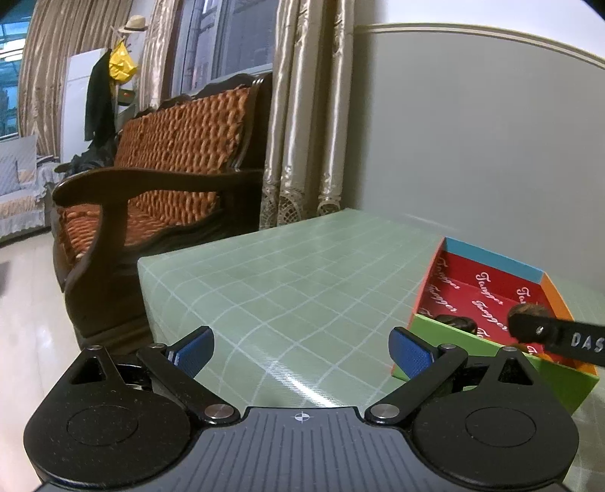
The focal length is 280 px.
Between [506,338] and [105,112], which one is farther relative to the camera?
[105,112]

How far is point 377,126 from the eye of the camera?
2.184 ft

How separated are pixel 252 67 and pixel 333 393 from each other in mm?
1375

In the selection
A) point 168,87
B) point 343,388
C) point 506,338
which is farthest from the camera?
point 168,87

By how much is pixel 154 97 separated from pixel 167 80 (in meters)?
0.152

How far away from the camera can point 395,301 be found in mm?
297

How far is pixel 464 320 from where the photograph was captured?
21.0 cm

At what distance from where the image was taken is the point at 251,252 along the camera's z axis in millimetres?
384

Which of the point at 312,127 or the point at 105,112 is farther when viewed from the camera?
the point at 105,112

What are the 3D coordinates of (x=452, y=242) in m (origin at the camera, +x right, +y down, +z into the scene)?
(0.208, -0.025, 0.349)

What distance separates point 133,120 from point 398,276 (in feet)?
6.304

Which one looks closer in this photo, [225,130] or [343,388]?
[343,388]

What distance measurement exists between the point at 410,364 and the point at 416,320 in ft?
0.215

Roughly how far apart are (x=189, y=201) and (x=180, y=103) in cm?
59.5

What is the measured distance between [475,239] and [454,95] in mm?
349

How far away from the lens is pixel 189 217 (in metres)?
0.891

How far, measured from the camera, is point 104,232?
0.510m

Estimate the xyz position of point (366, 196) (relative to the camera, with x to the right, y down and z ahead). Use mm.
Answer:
(177, -174, 739)

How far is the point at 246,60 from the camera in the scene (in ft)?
3.659

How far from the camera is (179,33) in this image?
131.4cm

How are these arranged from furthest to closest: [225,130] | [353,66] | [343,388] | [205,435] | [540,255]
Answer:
[225,130]
[353,66]
[540,255]
[343,388]
[205,435]

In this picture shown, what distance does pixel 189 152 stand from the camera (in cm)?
92.7

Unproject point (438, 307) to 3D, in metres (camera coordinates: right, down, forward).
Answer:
(0.154, 0.053, 0.288)
